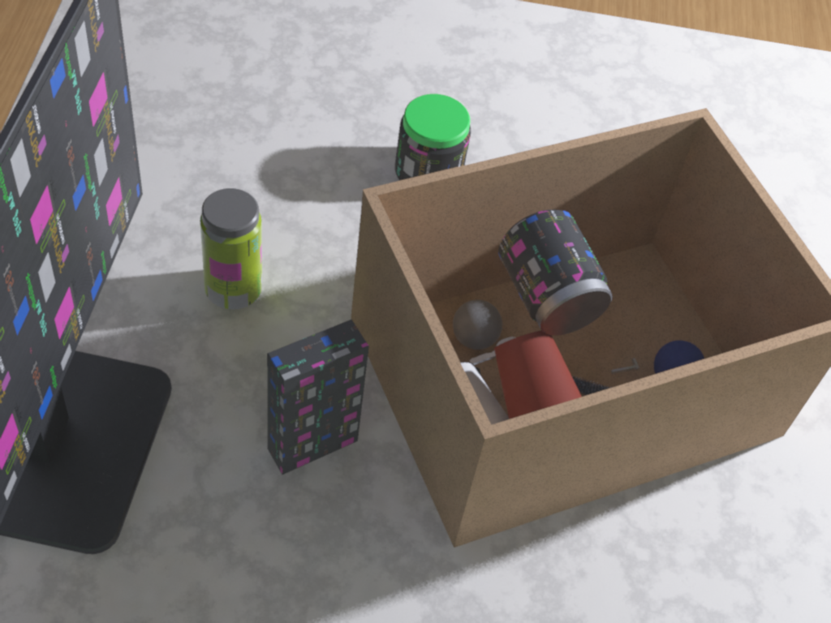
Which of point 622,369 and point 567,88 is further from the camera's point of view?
point 567,88

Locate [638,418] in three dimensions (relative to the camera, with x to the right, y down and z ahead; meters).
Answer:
(0.210, 0.102, 1.157)

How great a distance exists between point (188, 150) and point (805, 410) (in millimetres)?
796

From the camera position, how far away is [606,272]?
1.464m

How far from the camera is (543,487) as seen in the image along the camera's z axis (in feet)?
3.948

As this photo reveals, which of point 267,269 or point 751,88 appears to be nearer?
point 267,269

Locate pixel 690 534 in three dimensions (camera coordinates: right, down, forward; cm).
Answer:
(28.6, 23.2, 127.4)

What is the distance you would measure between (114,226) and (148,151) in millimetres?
277

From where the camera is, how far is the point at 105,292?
138.1 cm

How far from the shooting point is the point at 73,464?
1241 millimetres

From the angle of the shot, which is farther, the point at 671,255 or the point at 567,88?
the point at 567,88

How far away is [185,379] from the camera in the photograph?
52.13 inches

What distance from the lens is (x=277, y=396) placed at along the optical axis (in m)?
1.164

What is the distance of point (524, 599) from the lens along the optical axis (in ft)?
3.983

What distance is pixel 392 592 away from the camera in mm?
1204

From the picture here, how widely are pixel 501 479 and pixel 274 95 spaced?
67.5 centimetres

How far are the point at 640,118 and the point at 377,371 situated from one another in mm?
549
